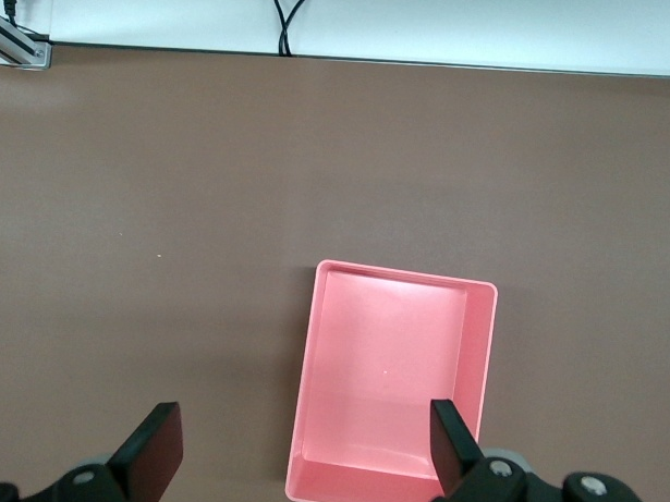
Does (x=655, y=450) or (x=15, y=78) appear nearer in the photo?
(x=655, y=450)

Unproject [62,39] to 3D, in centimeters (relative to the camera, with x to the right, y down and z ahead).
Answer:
(-44.5, -34.6, 68.4)

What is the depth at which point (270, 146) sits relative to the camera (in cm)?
66.7

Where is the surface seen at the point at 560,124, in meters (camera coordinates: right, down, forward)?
(0.352, -0.198, 0.656)

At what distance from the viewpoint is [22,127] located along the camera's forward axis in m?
0.678

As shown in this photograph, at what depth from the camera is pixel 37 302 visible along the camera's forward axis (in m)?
0.665

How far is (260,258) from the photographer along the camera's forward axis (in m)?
0.659

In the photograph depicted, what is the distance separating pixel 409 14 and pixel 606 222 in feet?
1.475

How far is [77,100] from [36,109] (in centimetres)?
7.0

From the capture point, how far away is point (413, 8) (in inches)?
26.36

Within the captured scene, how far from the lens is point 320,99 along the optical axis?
0.668m

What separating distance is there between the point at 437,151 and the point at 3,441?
0.822m

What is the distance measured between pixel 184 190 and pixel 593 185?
63.9 centimetres

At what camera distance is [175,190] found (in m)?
0.667

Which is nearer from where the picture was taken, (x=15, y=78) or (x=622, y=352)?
(x=622, y=352)

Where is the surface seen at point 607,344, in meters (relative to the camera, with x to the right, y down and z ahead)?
(0.417, 0.144, 0.640)

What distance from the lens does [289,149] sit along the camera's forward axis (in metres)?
0.666

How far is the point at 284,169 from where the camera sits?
0.664 metres

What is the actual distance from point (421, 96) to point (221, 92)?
12.47 inches

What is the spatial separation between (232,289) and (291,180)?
0.636ft

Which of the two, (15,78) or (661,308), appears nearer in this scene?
(661,308)
